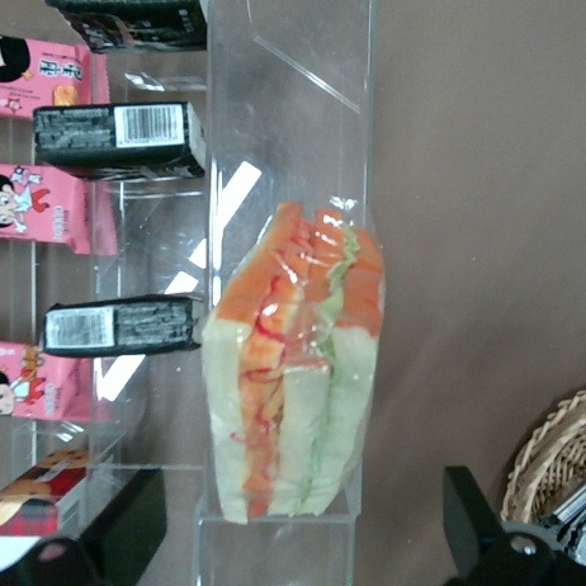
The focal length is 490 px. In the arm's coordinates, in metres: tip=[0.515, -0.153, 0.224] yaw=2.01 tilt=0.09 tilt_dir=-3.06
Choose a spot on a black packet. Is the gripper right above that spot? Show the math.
Black packet: at (109, 142)
Spot straight below the gripper: (310, 455)
Gap right in the image ≈ -0.095 m
Gap up in the image ≈ 0.129 m
Image right, in the arm's axes = (cos(yaw), sin(yaw)) = (cos(2.01), sin(2.01)) = (-0.425, 0.905)
Image up, in the arm's axes = (-sin(yaw), cos(yaw)) = (-0.905, -0.425)
Move = gap right * image right + gap up * image up = -0.095 * (-0.425, 0.905) + 0.129 * (-0.905, -0.425) = (-0.076, -0.141) m
Goal = tip + move = (0.515, -0.153) + (-0.076, -0.141) = (0.439, -0.294) m
Length of the move = sqrt((-0.076)^2 + (-0.141)^2) = 0.160 m
Lined up (within 0.02 m)? 0.160 >= 0.02, so no
